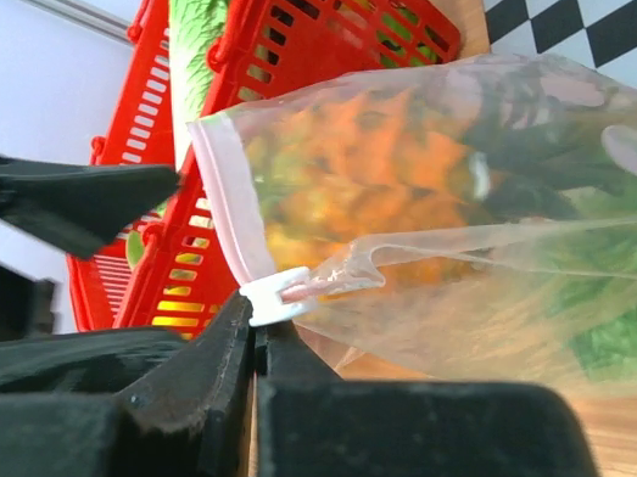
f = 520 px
The 3D distance between the spot at pixel 219,28 and the spot at pixel 436,48 comes to 215 mm.
The direct distance between the spot at pixel 165,45 and the spot at pixel 80,133 works out to 348 mm.
When the spot at pixel 80,133 and the spot at pixel 165,45 are compared by camera distance, the farther is the spot at pixel 80,133.
With the spot at pixel 436,48 set to zero depth, the spot at pixel 149,60 sits at 131 mm.
Along the camera's viewing axis, the spot at pixel 218,380 is 84 mm out.
By my estimate, the spot at pixel 219,28 is 382 mm from the camera.
